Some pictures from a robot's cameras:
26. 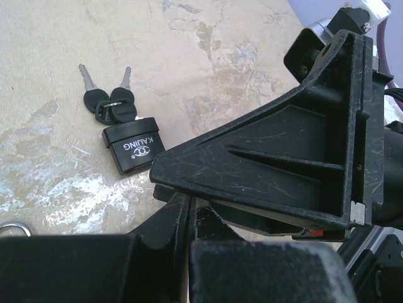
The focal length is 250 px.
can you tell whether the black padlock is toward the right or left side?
Left.
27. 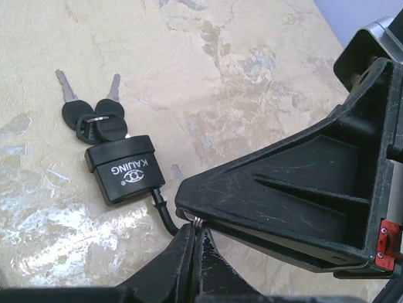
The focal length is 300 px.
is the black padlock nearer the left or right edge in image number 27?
Left.
